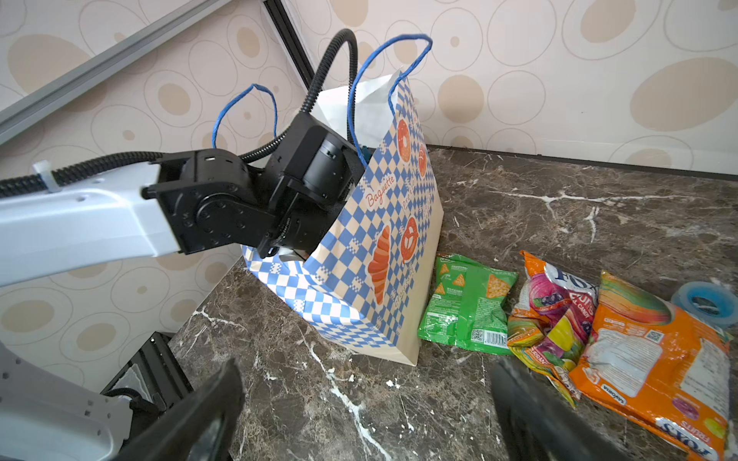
the multicoloured candy packet at (554, 319) camera depth: 325 mm
the paper bag at (383, 247) distance from viewpoint: 272 mm
distance camera to the green packet at (467, 304): 363 mm
which nearer point (295, 326) or the orange packet at (658, 359): the orange packet at (658, 359)
farther from lens, point (647, 336) or point (130, 411): point (130, 411)
point (112, 219) or point (593, 325) nearer camera: point (112, 219)
point (535, 191) or point (358, 182) farther away: point (535, 191)
